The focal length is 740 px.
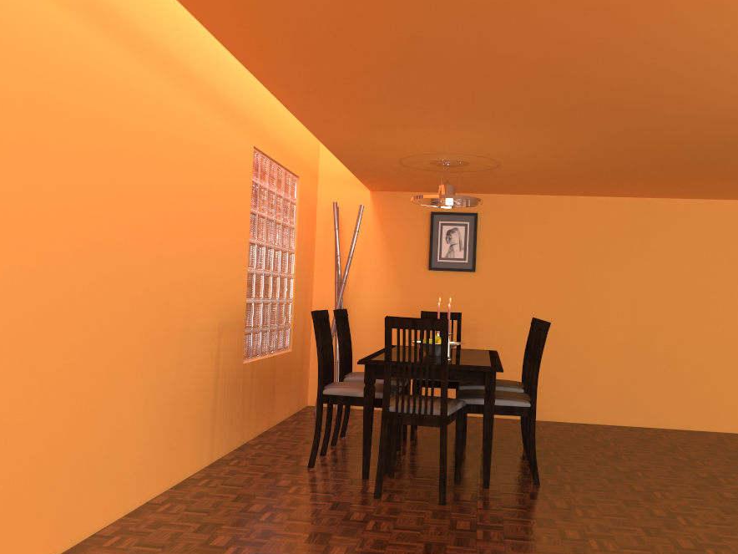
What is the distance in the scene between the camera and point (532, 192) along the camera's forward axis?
5.53 metres

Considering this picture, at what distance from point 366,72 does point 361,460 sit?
2.13m

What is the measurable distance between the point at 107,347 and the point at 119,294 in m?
0.20

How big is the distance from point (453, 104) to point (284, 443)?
2271 millimetres

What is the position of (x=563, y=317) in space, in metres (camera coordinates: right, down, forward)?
(1.48, 0.31, 5.59)

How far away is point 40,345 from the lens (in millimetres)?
2280

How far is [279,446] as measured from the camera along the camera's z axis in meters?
4.26

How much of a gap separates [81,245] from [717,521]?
275 cm

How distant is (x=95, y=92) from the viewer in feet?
8.32

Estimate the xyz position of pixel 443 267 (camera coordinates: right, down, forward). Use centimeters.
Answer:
(58, -7, 572)

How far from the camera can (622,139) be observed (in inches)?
144

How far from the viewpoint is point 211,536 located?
2.66 m

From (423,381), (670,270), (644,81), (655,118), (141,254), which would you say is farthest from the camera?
(670,270)

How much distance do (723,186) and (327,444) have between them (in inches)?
122

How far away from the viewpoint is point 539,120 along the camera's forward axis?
3.35m

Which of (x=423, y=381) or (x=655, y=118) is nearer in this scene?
(x=655, y=118)

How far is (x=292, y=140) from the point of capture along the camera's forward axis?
5092 millimetres

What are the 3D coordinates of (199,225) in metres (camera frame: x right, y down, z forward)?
(-0.80, -0.24, 3.50)

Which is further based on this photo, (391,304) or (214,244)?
(391,304)

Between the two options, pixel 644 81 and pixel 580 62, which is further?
pixel 644 81

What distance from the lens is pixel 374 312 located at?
581cm

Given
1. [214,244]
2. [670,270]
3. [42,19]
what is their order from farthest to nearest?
[670,270] > [214,244] > [42,19]

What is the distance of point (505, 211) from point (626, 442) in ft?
6.27
